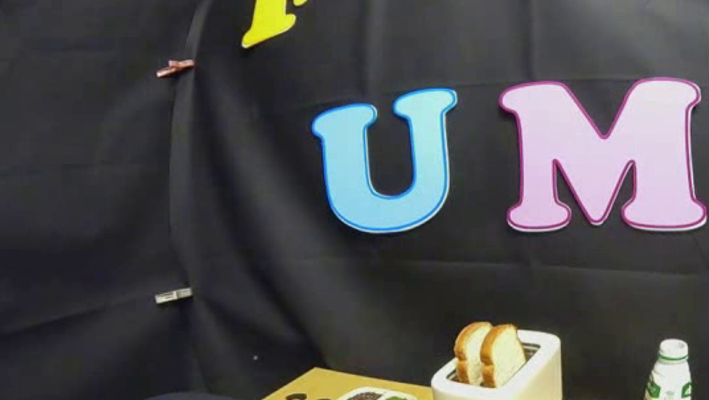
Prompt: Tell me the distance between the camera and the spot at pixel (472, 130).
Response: 804 millimetres.

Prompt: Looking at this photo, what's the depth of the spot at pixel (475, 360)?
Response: 479 millimetres.

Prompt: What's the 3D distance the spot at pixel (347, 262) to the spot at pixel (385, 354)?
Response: 246 millimetres.

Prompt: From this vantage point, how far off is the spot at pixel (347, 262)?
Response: 945 millimetres.

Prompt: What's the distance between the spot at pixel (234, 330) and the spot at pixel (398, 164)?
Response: 697 millimetres.

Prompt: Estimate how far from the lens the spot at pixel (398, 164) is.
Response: 868 millimetres.

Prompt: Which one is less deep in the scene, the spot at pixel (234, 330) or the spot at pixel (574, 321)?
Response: The spot at pixel (574, 321).

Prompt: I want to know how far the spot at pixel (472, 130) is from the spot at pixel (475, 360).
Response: 510 millimetres.

